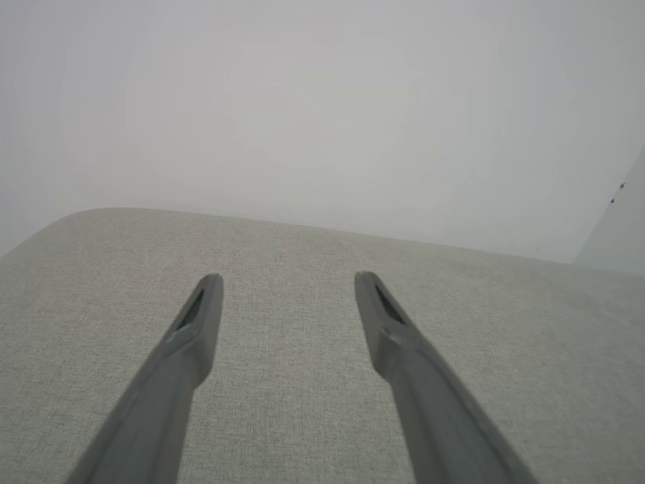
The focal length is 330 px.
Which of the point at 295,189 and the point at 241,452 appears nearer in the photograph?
the point at 241,452

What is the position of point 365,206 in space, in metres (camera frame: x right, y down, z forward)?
(0.084, -0.072, 0.676)

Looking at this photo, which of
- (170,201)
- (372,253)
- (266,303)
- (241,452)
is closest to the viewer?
(241,452)

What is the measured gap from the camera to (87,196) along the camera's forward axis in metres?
0.60

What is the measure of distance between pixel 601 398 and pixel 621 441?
0.128ft

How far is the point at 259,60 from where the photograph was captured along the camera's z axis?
510mm

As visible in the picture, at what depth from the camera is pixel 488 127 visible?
62.2cm

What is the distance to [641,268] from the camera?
861 mm

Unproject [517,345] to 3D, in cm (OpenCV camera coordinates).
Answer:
(18.6, 9.8, 33.5)

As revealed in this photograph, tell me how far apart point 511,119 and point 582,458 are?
0.55 metres

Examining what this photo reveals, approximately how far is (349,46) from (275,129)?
0.581 ft

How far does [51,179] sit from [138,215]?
11.00 inches

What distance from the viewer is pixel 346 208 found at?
672 millimetres

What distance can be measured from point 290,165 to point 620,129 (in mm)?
639

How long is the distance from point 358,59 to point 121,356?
521mm

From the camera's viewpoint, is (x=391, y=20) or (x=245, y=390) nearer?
(x=245, y=390)

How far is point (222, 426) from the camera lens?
0.704 ft

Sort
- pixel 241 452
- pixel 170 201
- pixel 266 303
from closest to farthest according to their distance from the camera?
pixel 241 452
pixel 266 303
pixel 170 201

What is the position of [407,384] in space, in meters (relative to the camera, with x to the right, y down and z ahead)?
(0.018, 0.031, 0.074)

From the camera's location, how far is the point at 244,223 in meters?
0.48

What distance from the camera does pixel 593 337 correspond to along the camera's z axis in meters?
0.37

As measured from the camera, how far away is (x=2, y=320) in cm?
25.3

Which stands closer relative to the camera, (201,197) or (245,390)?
(245,390)
